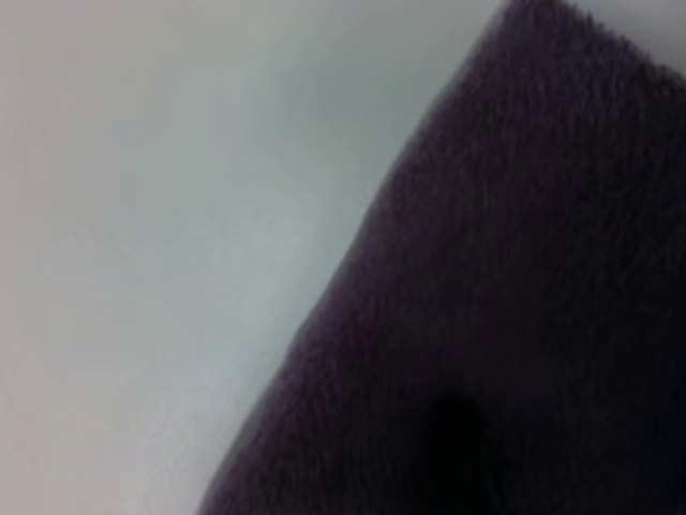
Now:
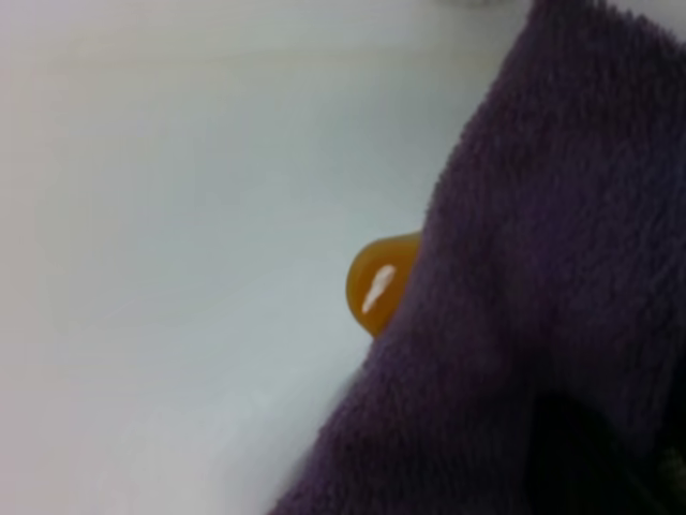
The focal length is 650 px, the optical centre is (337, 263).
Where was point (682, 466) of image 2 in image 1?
on the gripper
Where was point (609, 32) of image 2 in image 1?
moved
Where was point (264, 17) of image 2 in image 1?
out of view
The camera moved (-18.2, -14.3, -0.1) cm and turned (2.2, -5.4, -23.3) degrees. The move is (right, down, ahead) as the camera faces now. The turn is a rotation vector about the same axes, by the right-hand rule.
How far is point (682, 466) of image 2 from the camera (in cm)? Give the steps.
Match in image 1: it moves with the camera, so can't triangulate
Estimated depth ~ 10.4 cm
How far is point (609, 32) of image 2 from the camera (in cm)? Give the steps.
Match in image 1: it moved, so can't triangulate
Estimated depth ~ 11.4 cm
